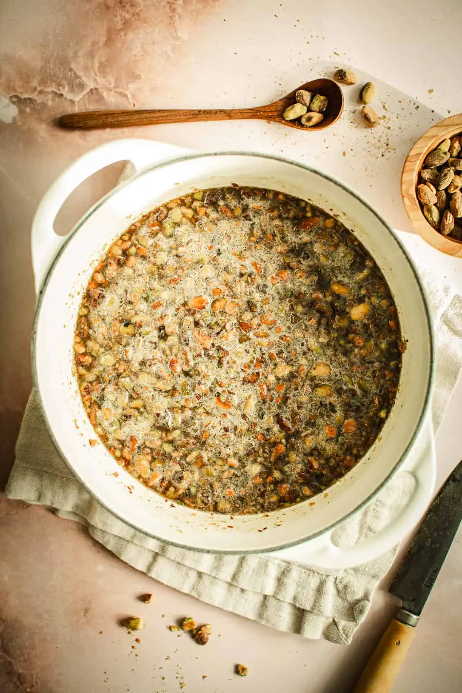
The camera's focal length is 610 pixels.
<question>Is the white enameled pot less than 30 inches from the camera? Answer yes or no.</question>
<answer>yes</answer>
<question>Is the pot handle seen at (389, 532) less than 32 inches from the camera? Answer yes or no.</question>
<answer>yes</answer>
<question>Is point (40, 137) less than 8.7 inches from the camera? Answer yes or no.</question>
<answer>no</answer>
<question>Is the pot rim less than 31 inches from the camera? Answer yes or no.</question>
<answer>yes</answer>
